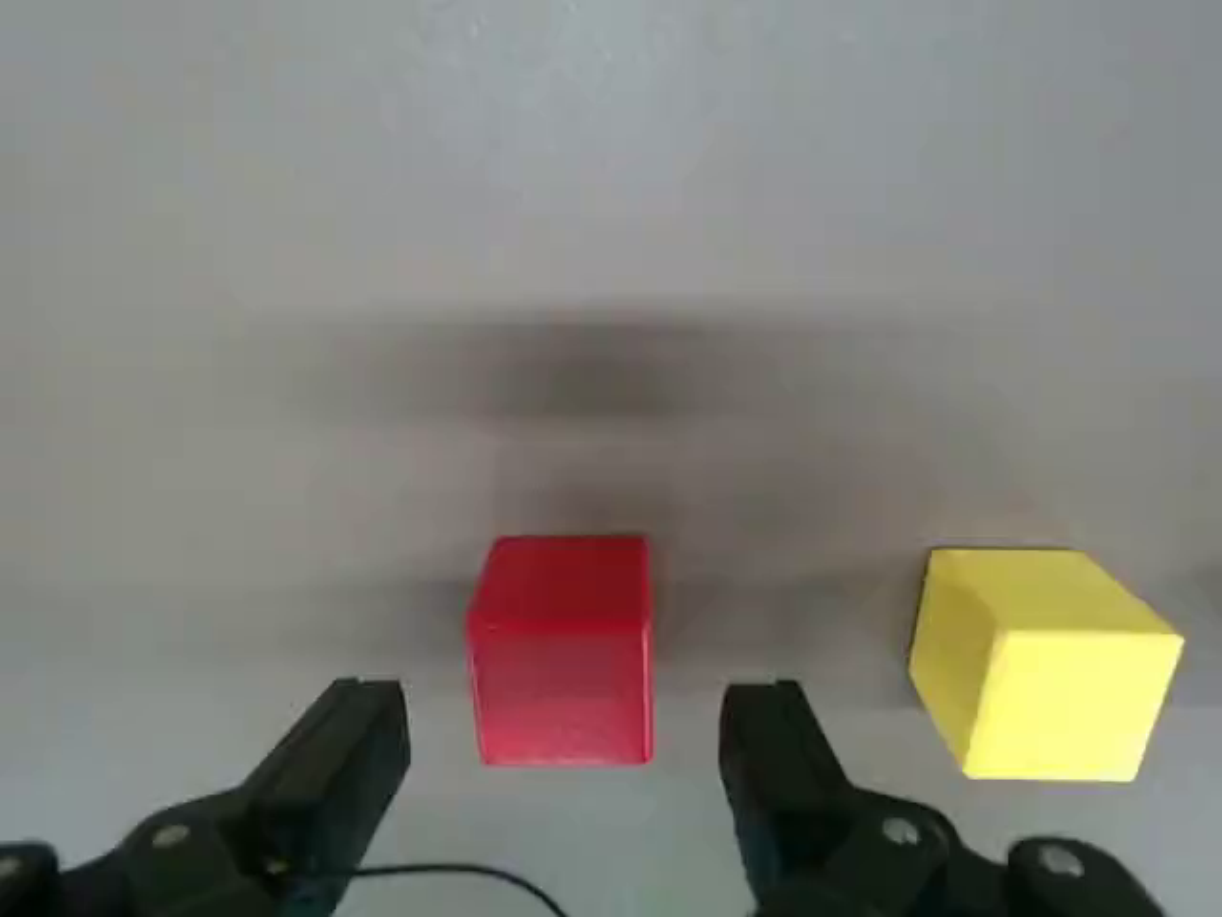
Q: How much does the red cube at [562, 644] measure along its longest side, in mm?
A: I'd say 66 millimetres.
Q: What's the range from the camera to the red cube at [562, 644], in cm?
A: Roughly 19 centimetres from the viewpoint.
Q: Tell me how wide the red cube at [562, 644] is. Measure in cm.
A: Maybe 5 centimetres.
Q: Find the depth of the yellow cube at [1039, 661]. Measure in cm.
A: I'd say 19 centimetres.
